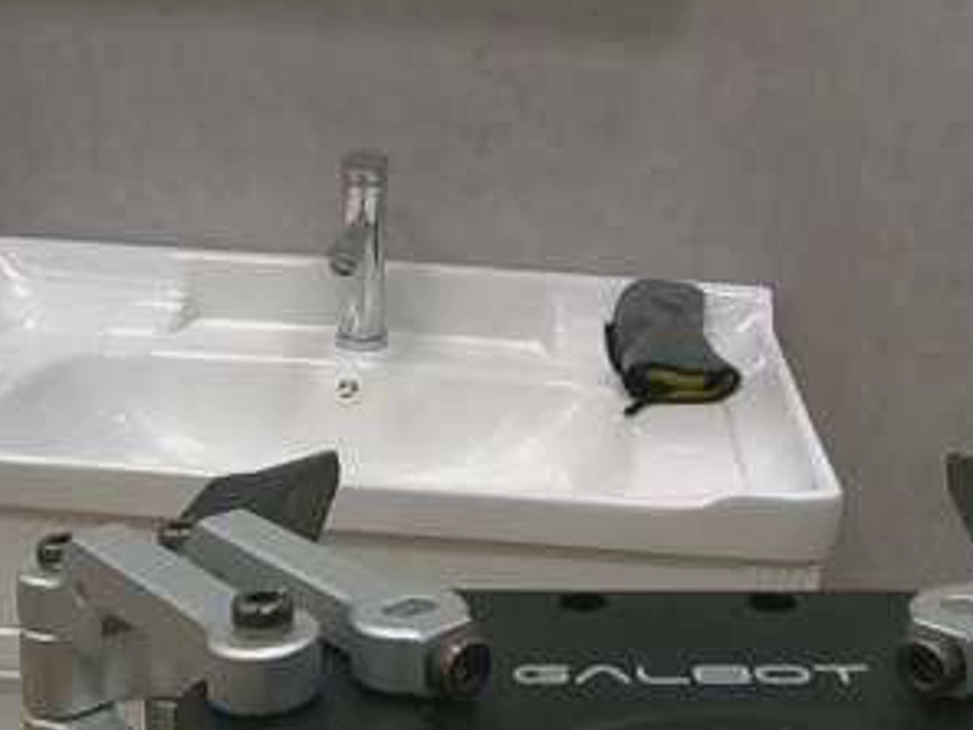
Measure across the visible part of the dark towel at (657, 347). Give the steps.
Physical size: about 8.9 cm
Opposite edges: (612, 364), (705, 331)
Size in pixels = sqrt((705 - 612)^2 + (364 - 331)^2) = 99 px
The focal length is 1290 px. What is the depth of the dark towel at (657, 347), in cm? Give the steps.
Depth = focal length * physical size / size in pixels = 1290 * 8.9 / 99 = 116.0 cm
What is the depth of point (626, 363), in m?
1.140
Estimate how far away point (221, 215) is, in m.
1.260
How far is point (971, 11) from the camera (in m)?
1.200
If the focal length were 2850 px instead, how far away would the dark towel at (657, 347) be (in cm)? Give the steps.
Depth = focal length * physical size / size in pixels = 2850 * 8.9 / 99 = 256.2 cm
